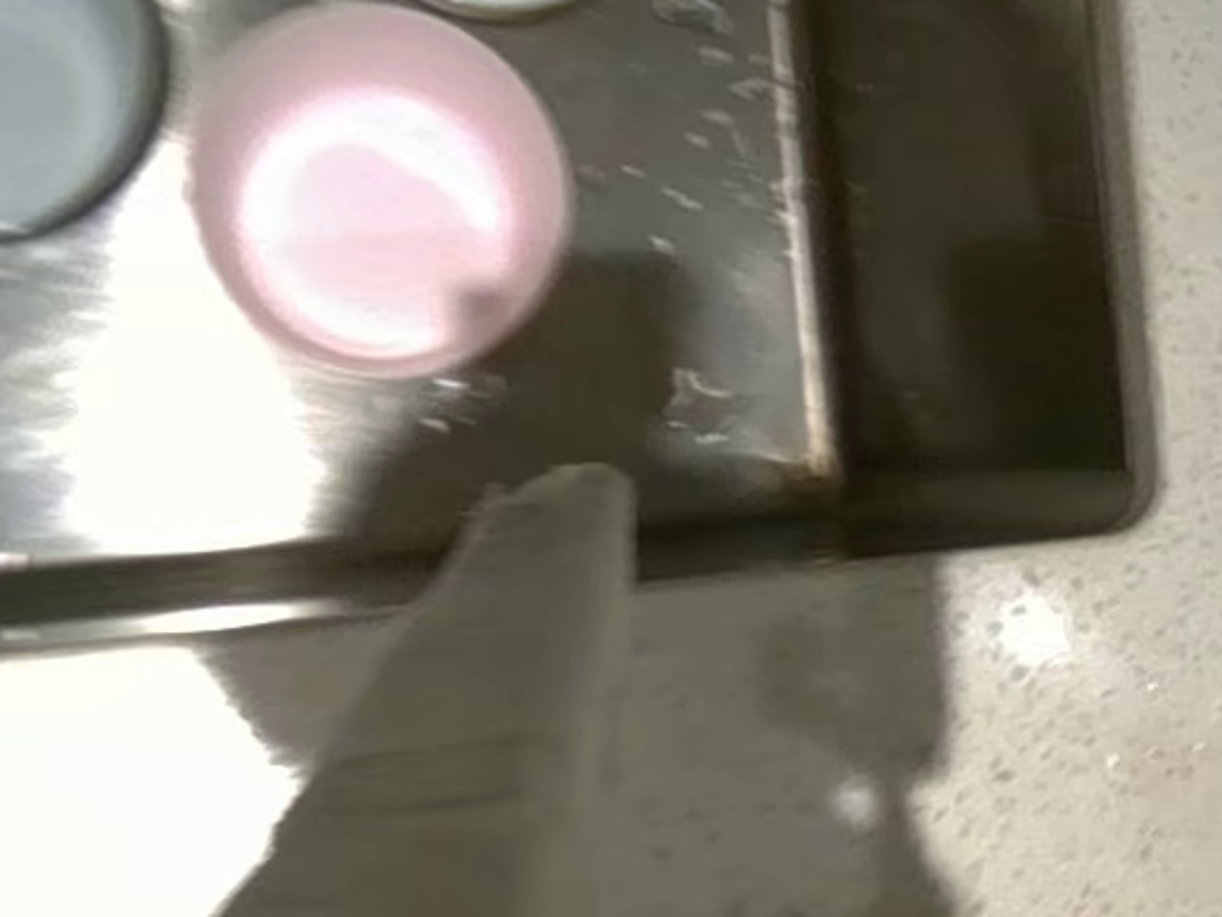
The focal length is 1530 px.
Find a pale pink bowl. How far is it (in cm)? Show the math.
Location: (382, 207)
Endpoints: (190, 189), (569, 189)
Span in the image = 569 - 190 = 379 px
Actual span ≈ 12.9 cm
Depth = focal length · actual span / span in the image = 1530 · 12.9 / 379 = 52.1 cm
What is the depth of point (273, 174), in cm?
52.9
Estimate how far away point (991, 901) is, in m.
0.37
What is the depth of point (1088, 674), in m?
0.38
